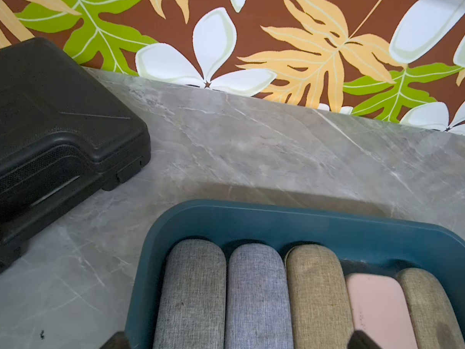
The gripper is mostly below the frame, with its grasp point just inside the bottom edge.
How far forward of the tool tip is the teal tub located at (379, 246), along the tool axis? 190 millimeters
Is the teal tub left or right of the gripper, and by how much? 168 millimeters right
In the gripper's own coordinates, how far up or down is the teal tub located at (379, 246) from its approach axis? 96 millimeters down
